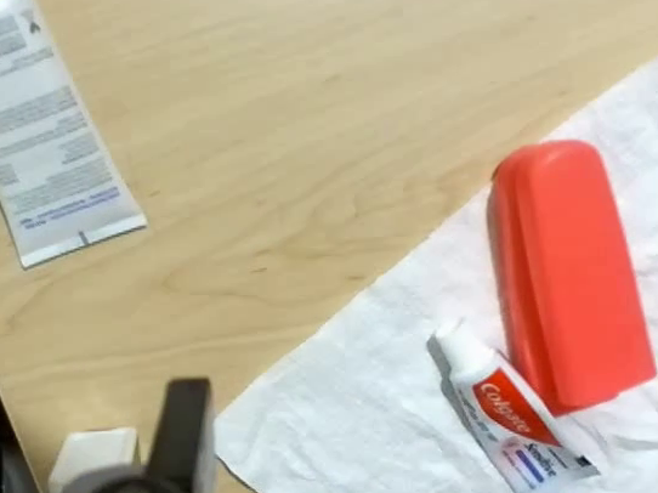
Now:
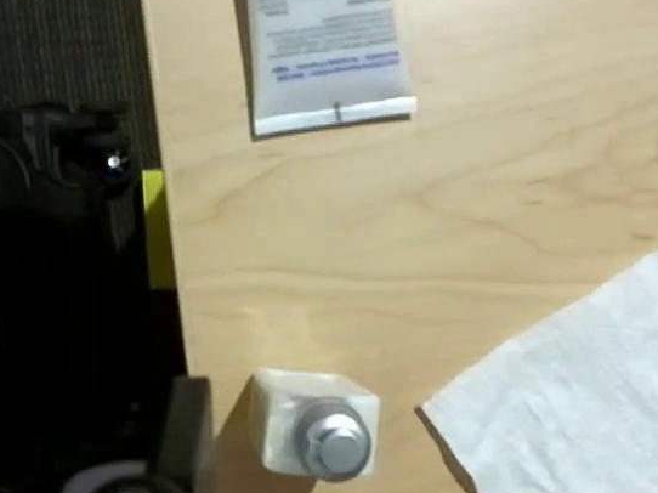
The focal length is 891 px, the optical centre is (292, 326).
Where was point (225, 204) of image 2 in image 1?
[16, 320]
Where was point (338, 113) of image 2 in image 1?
[83, 238]
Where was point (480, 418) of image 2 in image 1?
[246, 438]
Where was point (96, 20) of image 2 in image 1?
out of view
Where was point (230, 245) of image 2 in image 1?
[27, 350]
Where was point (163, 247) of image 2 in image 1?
hidden
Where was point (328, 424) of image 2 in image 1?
out of view
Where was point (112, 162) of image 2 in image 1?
hidden
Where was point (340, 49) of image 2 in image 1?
[68, 195]
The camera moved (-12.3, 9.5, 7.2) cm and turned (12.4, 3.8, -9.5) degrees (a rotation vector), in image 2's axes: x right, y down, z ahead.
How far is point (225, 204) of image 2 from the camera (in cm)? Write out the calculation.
Same point in image 1: (16, 320)
Lens distortion: small
Corrected for the turn = (16, 320) rotated by (-12.4, -3.8, 9.5) degrees = (-67, 464)
Disparity in x = -67 - 225 = -292 px
Pixels from centre = -67 - 292 = -359 px
Depth = (focal length * move right - pixels from centre * move ahead) / disparity = (891 * (-12.3) - (-359) * 7.2) / (-292) = (-10959.3 - (-2584.8)) / (-292) = -8374.5 / (-292) = 28.7 cm
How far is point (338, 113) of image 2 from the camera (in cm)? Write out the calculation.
Same point in image 1: (83, 238)
Lens distortion: small
Corrected for the turn = (83, 238) rotated by (-12.4, -3.8, 9.5) degrees = (22, 392)
Disparity in x = 22 - 338 = -316 px
Pixels from centre = 22 - 292 = -270 px
Depth = (focal length * move right - pixels from centre * move ahead) / disparity = (891 * (-12.3) - (-270) * 7.2) / (-316) = (-10959.3 - (-1944)) / (-316) = -9015.3 / (-316) = 28.5 cm
